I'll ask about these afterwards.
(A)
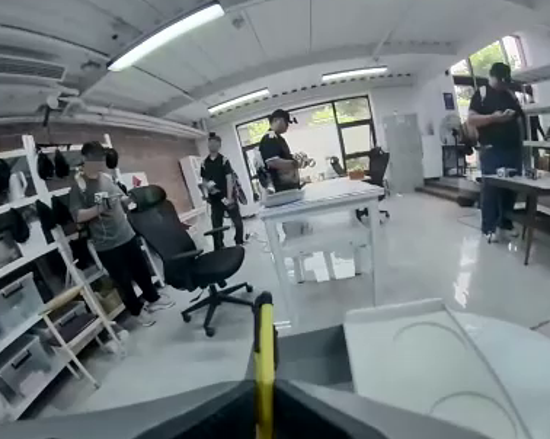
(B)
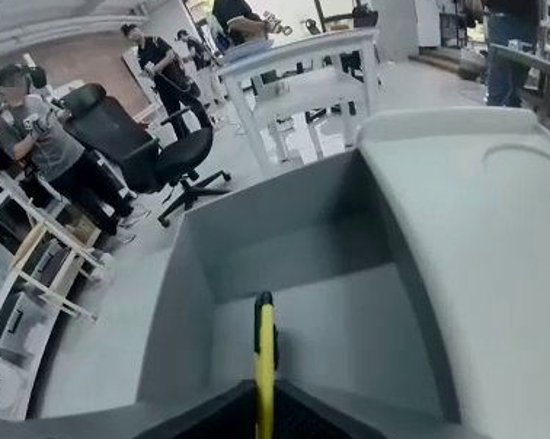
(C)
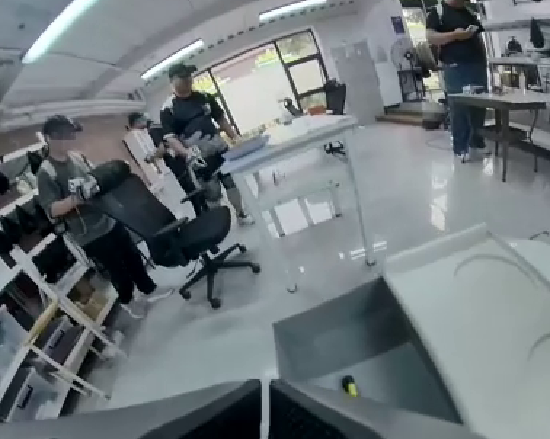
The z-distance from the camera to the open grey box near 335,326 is 0.24 m.
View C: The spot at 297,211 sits 2.18 m from the camera.
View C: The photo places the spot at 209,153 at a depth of 1.94 m.
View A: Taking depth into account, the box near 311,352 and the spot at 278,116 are 2.47 m apart.
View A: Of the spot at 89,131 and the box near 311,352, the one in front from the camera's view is the box near 311,352.
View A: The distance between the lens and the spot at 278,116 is 2.38 m.
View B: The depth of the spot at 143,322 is 1.00 m.
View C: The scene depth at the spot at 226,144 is 2.06 m.
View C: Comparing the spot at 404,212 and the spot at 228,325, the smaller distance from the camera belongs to the spot at 228,325.
